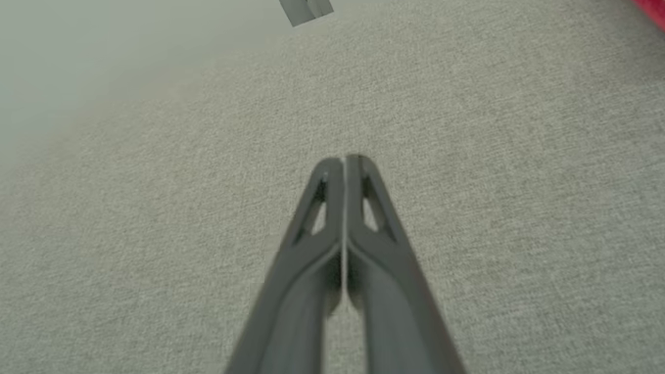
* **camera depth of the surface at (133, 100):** 0.462 metres
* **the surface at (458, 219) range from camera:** 0.208 metres
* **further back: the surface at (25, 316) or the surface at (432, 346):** the surface at (25, 316)
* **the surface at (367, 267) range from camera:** 0.077 metres
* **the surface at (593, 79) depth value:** 0.228 metres
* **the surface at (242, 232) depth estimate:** 0.256 metres
